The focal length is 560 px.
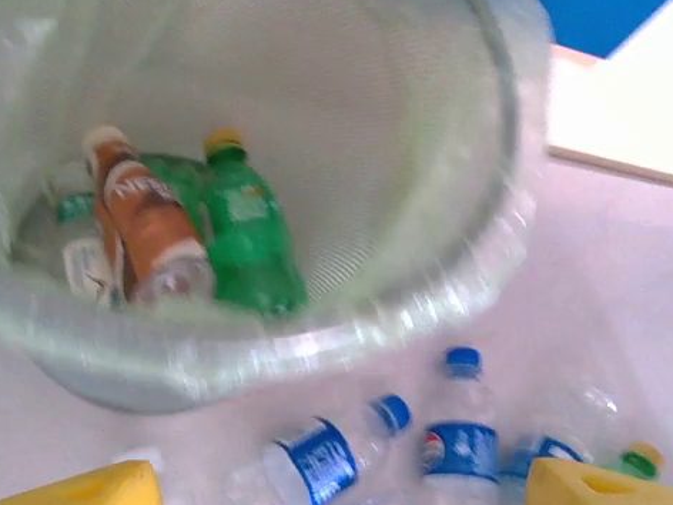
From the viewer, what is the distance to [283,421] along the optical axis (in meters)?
0.432

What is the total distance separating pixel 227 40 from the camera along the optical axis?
350 millimetres

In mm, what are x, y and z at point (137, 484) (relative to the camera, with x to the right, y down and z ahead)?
(-30, 35, 83)

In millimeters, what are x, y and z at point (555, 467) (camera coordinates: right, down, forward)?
(33, 32, 83)

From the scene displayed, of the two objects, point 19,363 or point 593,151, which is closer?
point 19,363

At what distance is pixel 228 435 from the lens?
41.4cm

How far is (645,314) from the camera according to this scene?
2.024ft

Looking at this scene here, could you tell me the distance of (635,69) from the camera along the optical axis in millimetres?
571

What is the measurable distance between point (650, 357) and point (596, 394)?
0.096 metres

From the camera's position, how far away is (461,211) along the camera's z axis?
0.215 meters

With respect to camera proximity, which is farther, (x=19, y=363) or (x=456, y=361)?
(x=456, y=361)

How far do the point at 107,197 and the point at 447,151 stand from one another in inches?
9.08

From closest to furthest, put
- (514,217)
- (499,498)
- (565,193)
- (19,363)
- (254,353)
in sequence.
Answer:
1. (254,353)
2. (514,217)
3. (19,363)
4. (499,498)
5. (565,193)

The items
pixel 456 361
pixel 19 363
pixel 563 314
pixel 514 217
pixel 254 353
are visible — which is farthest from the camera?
pixel 563 314

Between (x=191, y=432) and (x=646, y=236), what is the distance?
567mm

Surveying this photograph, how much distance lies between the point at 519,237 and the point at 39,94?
26.4 cm

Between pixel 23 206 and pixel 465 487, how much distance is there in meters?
0.383

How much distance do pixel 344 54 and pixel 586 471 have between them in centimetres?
28.1

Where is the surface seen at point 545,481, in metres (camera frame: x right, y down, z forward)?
(0.032, 0.035, 0.085)

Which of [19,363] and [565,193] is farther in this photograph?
[565,193]

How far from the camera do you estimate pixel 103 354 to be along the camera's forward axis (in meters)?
0.145

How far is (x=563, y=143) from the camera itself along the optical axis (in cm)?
67.7

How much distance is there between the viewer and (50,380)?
0.389 meters
